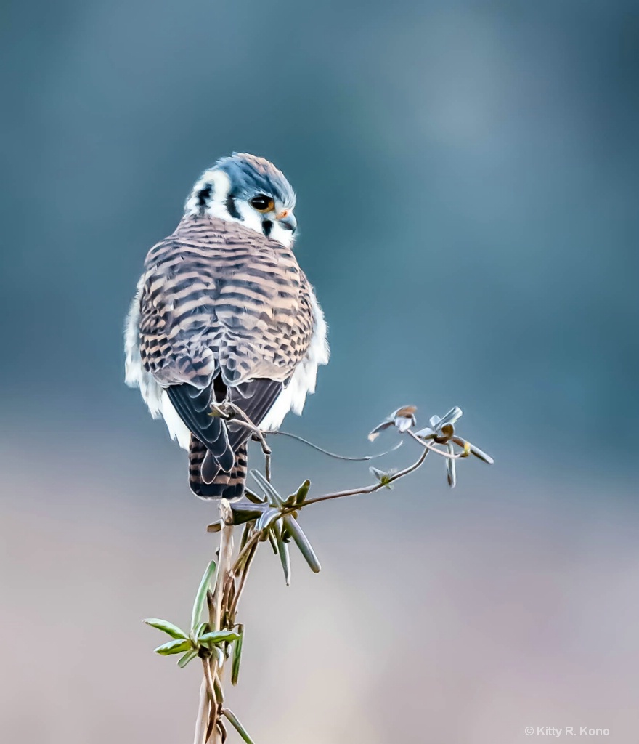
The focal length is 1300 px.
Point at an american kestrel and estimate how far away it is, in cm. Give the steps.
Pixel: (226, 319)
Edges: (208, 495), (244, 155)
Apparent span = √((244 - 208)² + (495 - 155)²) = 342 px
Real span ≈ 20.5 cm
Depth = focal length × real span / apparent span = 1300 × 20.5 / 342 = 77.9 cm
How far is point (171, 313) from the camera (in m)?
0.764
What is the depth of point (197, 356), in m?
0.729
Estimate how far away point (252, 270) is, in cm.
80.8
